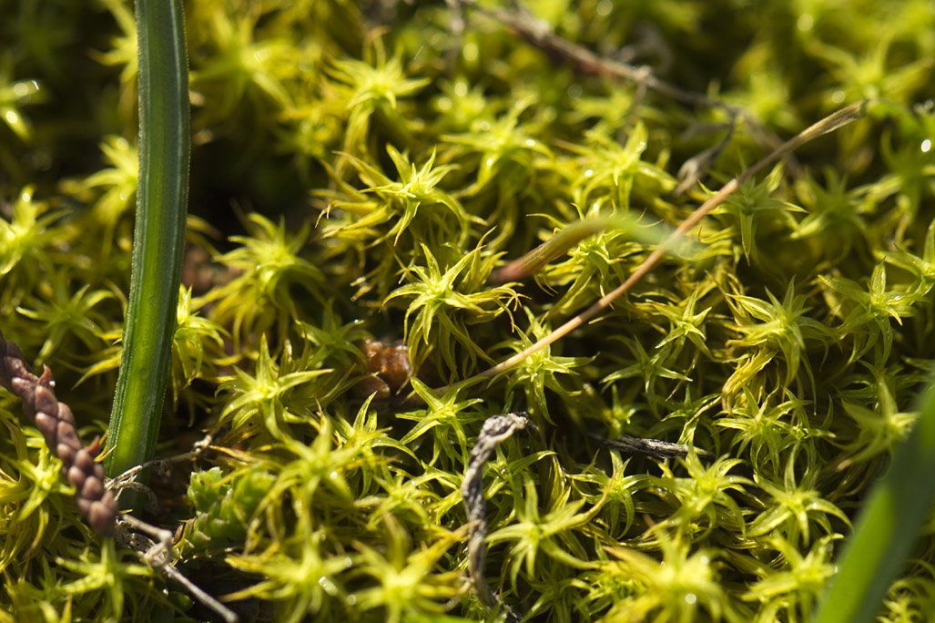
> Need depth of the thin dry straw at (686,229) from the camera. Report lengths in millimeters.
64
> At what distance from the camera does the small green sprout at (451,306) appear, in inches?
2.5
